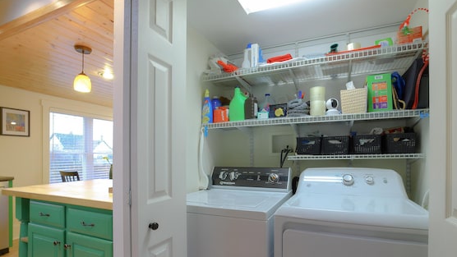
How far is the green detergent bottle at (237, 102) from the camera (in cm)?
194.3
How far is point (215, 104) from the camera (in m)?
2.014
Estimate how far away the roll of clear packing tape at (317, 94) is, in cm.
170.4
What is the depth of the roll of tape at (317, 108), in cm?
170.8
